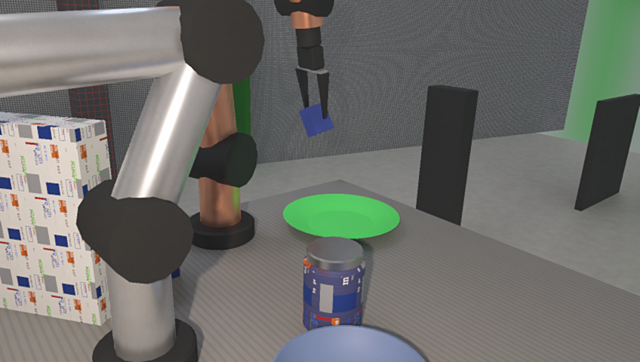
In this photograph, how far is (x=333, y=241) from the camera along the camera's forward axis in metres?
0.67

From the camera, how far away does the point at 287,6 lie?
1.09m

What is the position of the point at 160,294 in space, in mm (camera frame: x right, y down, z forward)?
(-177, 126, 536)

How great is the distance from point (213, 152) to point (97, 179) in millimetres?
242

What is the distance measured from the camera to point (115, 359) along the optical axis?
1.804ft

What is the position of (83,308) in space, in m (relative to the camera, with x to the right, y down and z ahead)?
(-0.324, 0.174, 0.661)

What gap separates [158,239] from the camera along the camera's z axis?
0.50m

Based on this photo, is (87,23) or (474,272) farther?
(474,272)

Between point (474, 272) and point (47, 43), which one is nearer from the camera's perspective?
point (47, 43)

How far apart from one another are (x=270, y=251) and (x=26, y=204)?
15.91 inches

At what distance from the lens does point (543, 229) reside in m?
2.69

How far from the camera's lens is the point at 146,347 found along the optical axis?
543 mm

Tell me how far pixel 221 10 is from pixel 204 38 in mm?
33

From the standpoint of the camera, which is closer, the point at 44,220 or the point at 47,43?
the point at 47,43

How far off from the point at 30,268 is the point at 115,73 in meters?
0.36

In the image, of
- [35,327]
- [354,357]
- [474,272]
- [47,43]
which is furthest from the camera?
[474,272]

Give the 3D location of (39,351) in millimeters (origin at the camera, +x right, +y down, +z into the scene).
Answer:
(-354, 216, 610)

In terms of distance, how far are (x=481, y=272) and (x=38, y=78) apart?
716 mm

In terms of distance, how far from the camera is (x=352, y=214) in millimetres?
1061

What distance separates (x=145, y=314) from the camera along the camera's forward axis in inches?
20.90

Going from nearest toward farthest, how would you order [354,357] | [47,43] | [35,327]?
[47,43] < [354,357] < [35,327]

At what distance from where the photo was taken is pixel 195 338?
59.3cm

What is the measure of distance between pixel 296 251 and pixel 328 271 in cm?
28.1
